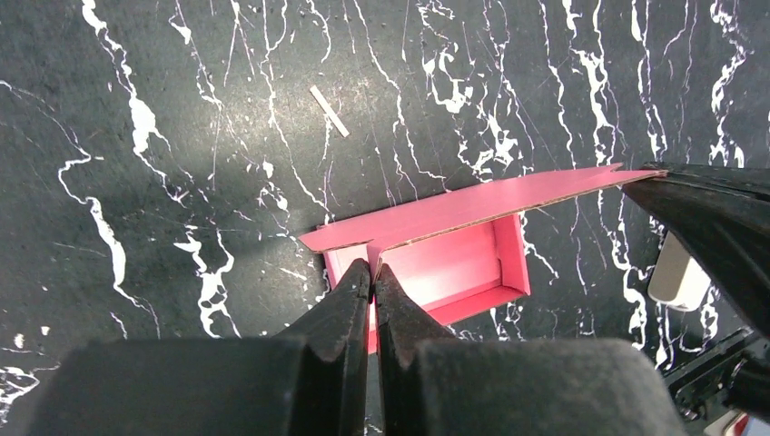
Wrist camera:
the paper box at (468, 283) offset from gripper (L/R) = 2.7in to the right
gripper advance to level with the paper box = 2.6in
